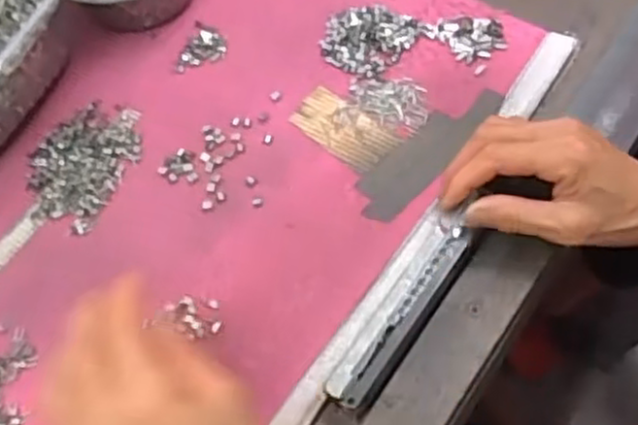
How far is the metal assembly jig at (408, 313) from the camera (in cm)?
42.0
